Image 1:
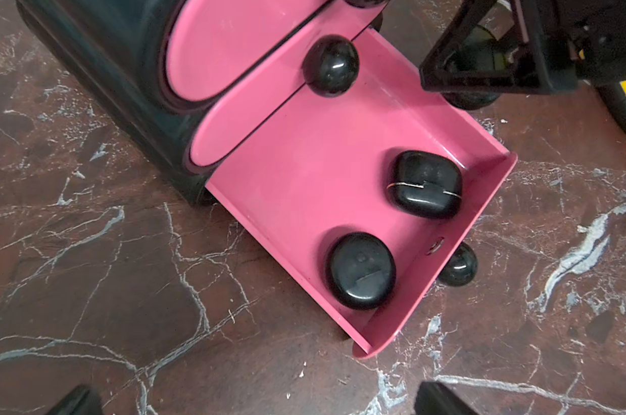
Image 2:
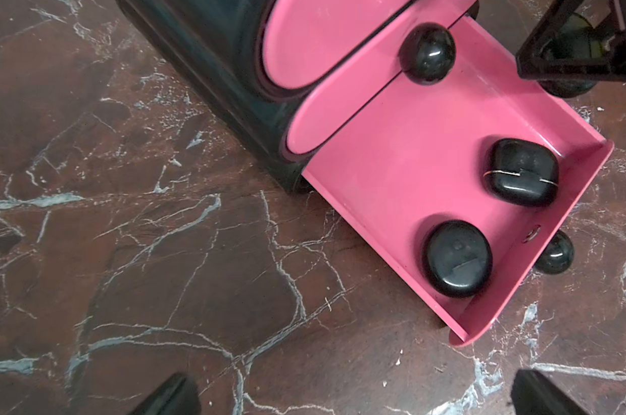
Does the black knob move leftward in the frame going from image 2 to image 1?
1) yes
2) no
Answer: 1
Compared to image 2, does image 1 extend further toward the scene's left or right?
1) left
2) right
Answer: 2
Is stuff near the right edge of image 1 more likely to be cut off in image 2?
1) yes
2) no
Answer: 1
